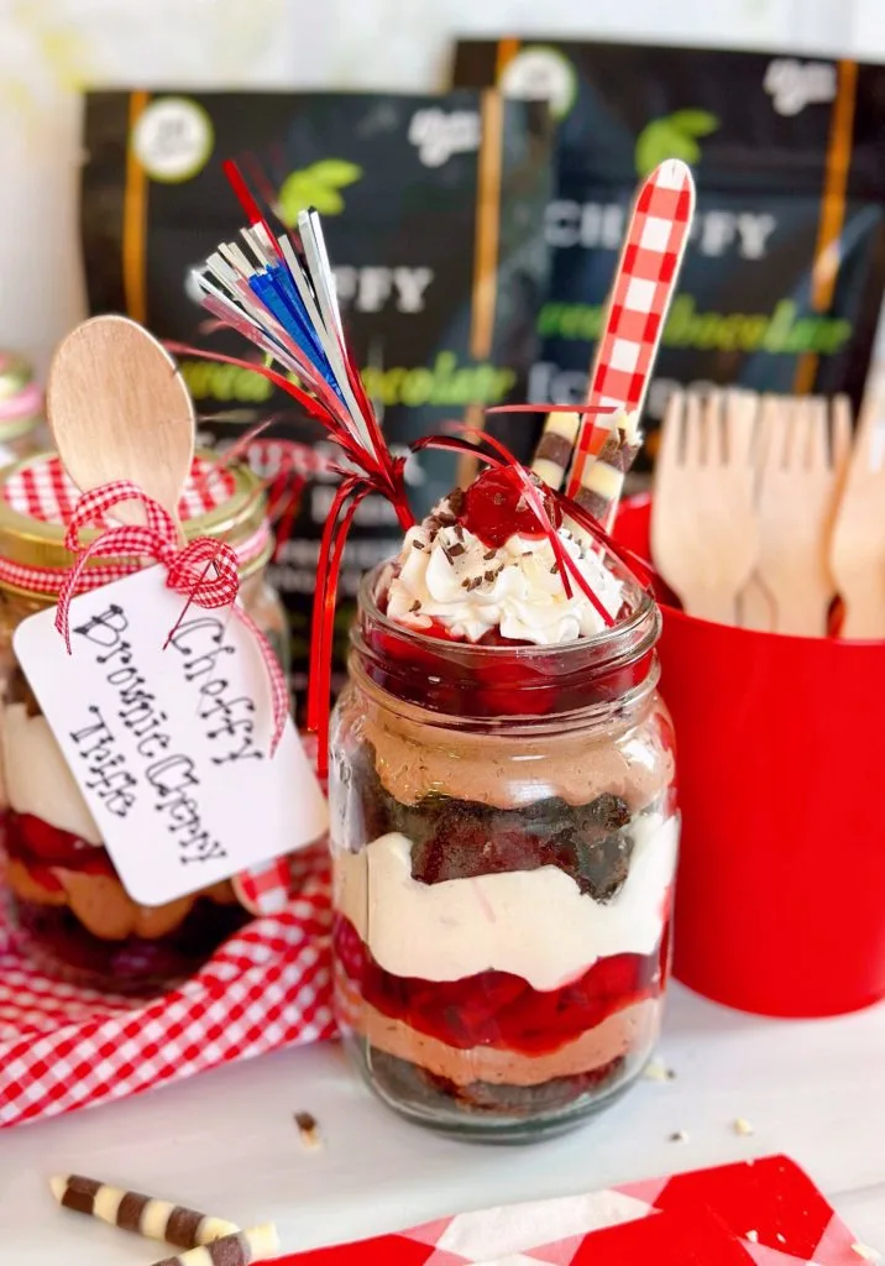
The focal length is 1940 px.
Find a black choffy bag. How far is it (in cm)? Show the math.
Position in the image: (386, 254)
Opposite edges: (93, 97), (528, 445)
Size in the image = sqrt((528 - 93)^2 + (445 - 97)^2) = 557 px
Real size ≈ 16.9 cm
Depth = focal length * real size / size in the image = 1940 * 16.9 / 557 = 58.9 cm
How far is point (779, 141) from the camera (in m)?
0.61
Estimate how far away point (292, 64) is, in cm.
60.3
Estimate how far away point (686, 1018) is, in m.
0.53
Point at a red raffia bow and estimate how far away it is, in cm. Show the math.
Position in the image: (183, 571)
Opposite edges: (79, 500), (287, 688)
Size in the image = sqrt((287 - 79)^2 + (688 - 500)^2) = 280 px
Real size ≈ 6.8 cm
Depth = focal length * real size / size in the image = 1940 * 6.8 / 280 = 47.1 cm
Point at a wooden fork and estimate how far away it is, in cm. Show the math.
Position in the image: (799, 507)
Opposite edges: (794, 633), (804, 398)
Size in the image = sqrt((804 - 794)^2 + (633 - 398)^2) = 235 px
Real size ≈ 6.8 cm
Depth = focal length * real size / size in the image = 1940 * 6.8 / 235 = 56.1 cm
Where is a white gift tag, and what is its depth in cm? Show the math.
Position in the image: (171, 737)
Opposite edges: (80, 595), (252, 863)
Size in the image = sqrt((252 - 80)^2 + (863 - 595)^2) = 318 px
Real size ≈ 8.2 cm
Depth = focal length * real size / size in the image = 1940 * 8.2 / 318 = 50.0 cm
